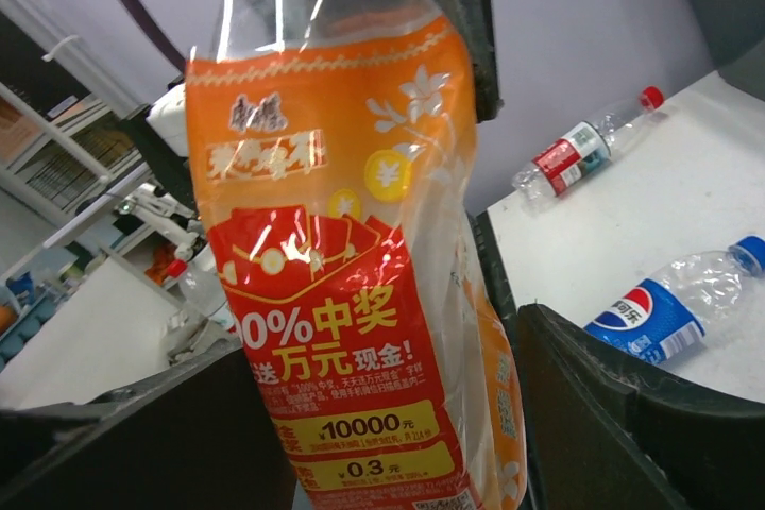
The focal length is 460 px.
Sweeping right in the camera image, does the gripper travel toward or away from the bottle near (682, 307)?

toward

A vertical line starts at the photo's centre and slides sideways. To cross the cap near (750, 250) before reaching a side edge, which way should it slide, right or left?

right

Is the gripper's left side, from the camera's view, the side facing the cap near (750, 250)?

no

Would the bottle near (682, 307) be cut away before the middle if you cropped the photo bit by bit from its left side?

no

